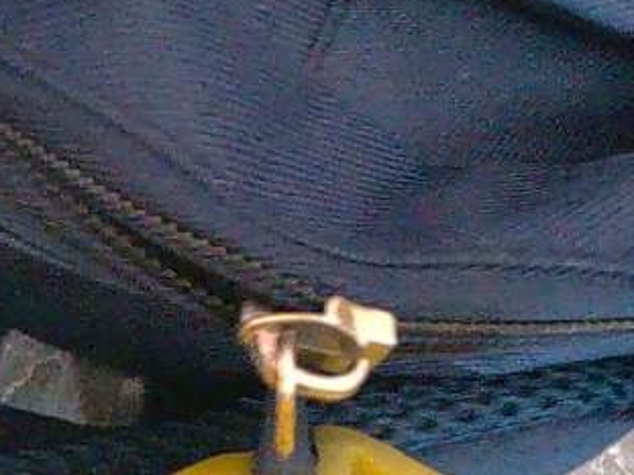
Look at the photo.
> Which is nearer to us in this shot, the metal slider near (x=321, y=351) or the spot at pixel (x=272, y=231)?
The metal slider near (x=321, y=351) is in front.
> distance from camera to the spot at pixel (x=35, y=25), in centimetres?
Approximately 8.8 centimetres.
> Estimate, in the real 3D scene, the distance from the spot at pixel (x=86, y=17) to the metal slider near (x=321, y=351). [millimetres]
The distance is about 47 millimetres.
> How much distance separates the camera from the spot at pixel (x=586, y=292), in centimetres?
The camera is 11.6 centimetres from the spot at pixel (x=586, y=292).
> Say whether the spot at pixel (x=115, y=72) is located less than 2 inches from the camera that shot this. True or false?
false
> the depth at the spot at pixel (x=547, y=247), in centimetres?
11.5 centimetres or so.
